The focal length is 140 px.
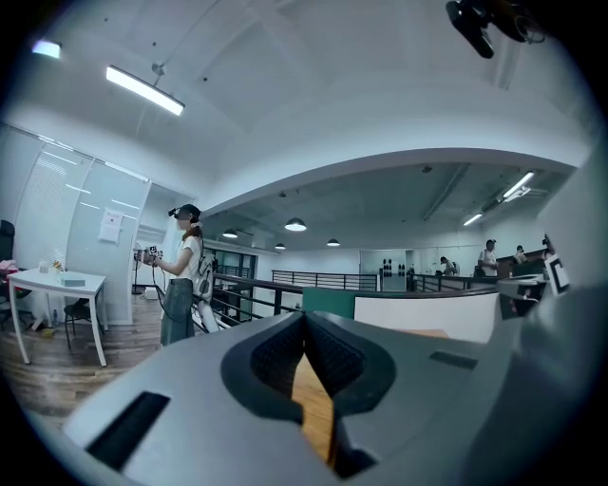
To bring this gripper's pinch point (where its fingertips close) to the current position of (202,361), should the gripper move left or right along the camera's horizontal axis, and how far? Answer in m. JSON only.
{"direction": "left", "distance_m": 0.049}

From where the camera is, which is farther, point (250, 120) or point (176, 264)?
point (250, 120)

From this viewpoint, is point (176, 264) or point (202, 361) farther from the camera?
point (176, 264)

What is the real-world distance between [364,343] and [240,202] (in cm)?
237.9

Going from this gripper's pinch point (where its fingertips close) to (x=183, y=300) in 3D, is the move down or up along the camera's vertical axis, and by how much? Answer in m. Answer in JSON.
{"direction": "down", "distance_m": 0.417}

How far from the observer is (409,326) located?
701 millimetres

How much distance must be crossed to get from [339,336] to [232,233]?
5072mm

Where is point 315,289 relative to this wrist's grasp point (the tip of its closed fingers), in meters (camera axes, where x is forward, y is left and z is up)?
(1.007, -0.100, -0.335)

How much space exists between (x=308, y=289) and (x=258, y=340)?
1.147m

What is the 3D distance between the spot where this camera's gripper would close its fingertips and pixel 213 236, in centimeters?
559.2

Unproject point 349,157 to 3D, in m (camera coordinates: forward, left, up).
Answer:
(1.193, -0.438, 0.799)

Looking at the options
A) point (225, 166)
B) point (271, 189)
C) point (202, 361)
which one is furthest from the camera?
point (225, 166)

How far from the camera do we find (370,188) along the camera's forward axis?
3.307 meters

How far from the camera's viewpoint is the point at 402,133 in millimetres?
972

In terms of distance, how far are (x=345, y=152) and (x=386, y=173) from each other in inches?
87.31

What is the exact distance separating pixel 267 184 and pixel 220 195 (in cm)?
114.2

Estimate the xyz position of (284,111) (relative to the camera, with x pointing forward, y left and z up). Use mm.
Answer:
(1795, 284, 2078)

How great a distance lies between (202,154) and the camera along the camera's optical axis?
2.270 metres

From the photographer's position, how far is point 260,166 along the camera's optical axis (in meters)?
1.808

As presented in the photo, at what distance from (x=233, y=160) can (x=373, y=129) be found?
2.344 m

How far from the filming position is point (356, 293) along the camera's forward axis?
92.7cm

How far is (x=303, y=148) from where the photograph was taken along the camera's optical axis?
58.90 inches

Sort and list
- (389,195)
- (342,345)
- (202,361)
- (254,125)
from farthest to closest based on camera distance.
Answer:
1. (389,195)
2. (254,125)
3. (342,345)
4. (202,361)

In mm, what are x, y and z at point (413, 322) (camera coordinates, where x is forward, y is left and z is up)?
(696, -700, -507)

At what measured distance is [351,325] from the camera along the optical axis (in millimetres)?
76

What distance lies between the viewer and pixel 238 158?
2.195 meters

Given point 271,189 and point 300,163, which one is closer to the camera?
point 300,163
